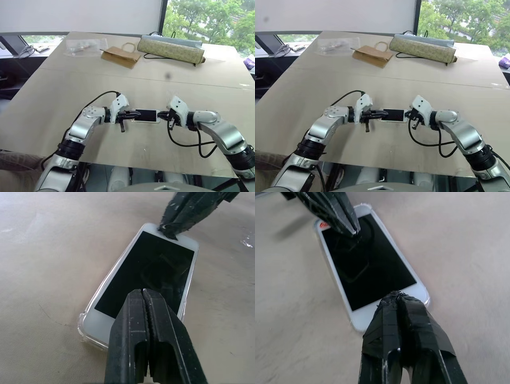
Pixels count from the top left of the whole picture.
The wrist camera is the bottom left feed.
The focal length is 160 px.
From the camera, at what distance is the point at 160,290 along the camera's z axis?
0.394 feet

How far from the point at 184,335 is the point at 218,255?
0.430ft

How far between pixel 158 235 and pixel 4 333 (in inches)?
5.55

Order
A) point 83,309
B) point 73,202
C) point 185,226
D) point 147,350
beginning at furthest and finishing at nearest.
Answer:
point 73,202
point 185,226
point 83,309
point 147,350

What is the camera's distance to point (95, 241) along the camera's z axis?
0.463ft

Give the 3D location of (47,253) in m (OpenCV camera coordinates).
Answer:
(-0.062, -0.027, 0.122)

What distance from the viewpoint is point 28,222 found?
0.136 meters

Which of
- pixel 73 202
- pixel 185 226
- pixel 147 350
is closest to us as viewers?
pixel 147 350

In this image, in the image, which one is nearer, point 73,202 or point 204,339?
point 204,339

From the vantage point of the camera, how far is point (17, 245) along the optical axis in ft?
0.392

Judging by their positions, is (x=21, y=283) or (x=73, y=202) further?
(x=73, y=202)

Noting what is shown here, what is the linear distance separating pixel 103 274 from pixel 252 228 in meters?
0.208

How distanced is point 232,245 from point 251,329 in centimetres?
10.2

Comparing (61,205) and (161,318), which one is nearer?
(161,318)

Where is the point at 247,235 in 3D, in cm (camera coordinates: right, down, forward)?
(14.6, -6.4, 18.9)

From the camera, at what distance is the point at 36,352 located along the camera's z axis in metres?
0.082

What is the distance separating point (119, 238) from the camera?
0.148 metres

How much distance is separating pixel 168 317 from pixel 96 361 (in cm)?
4.8

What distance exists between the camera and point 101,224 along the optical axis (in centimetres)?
15.6

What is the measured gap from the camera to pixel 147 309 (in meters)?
0.072

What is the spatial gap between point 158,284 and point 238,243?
0.415ft

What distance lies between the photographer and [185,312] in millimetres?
114

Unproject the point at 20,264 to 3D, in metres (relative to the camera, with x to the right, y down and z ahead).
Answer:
(-0.077, -0.017, 0.111)
